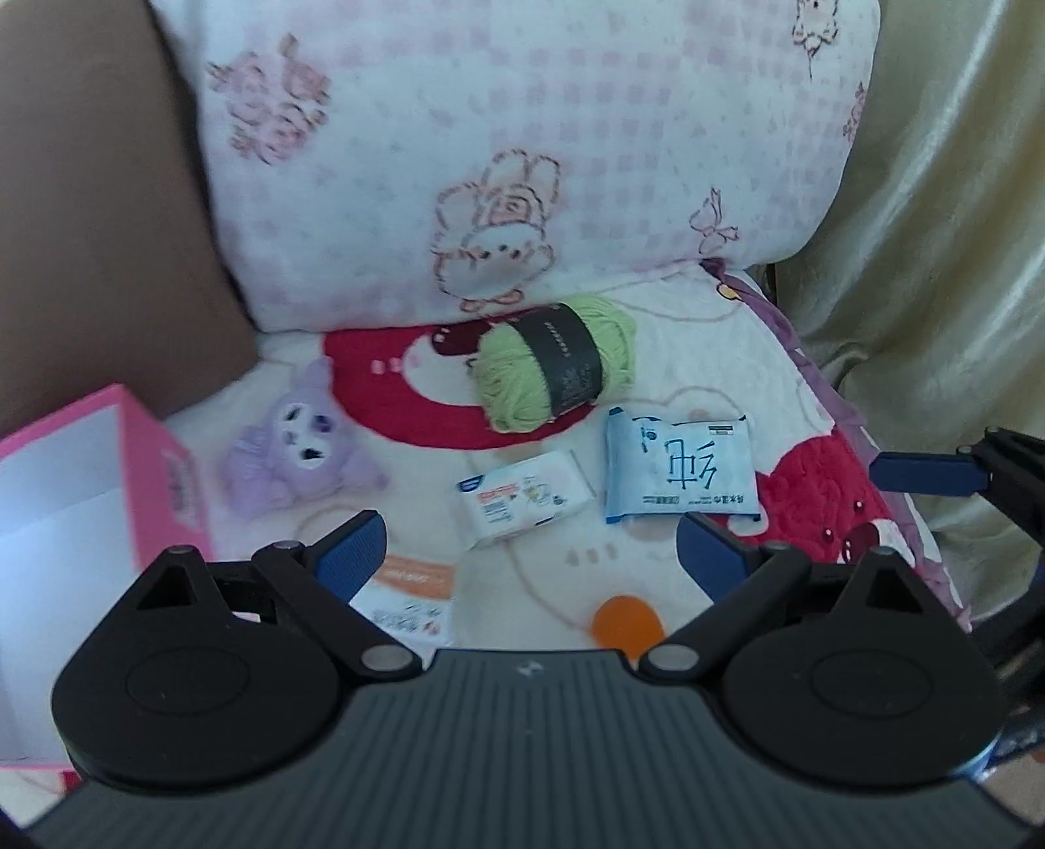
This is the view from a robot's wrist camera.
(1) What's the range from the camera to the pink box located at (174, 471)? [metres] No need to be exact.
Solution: 0.25
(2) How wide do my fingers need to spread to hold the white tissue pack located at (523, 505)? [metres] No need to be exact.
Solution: 0.05
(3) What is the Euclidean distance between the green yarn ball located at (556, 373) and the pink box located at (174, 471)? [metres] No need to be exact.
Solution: 0.26
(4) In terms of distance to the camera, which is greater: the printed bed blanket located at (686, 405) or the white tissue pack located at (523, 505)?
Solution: printed bed blanket
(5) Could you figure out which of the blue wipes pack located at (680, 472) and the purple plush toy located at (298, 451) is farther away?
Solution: blue wipes pack
